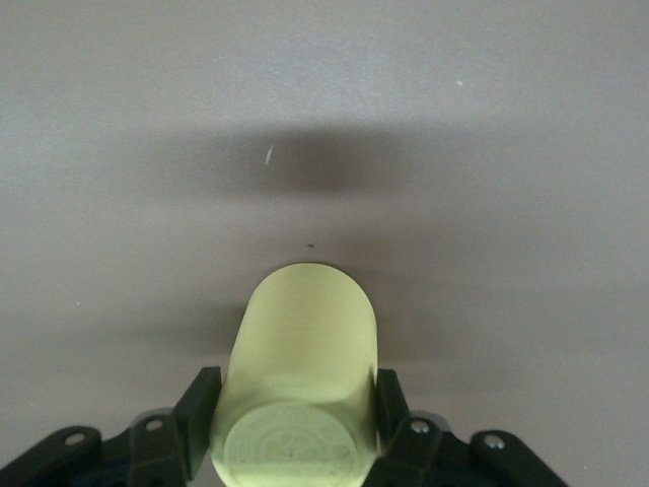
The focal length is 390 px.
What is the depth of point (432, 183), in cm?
18.6
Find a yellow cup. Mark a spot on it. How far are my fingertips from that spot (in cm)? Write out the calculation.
Where the fingertips would meet: at (301, 388), depth ≈ 16.4 cm
Yellow cup: at (294, 423), depth ≈ 12.1 cm
Forward = object depth - fingertip depth = 12.1 - 16.4 = -4.3 cm
Right of the fingertips ≈ 0.1 cm
Down from the fingertips ≈ -0.4 cm
Total distance = √(forward² + right² + down²) = √((-4.3)² + 0.1² + (-0.4)²) = 4.3 cm
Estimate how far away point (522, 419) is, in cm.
21.7
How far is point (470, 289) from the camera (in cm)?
19.8
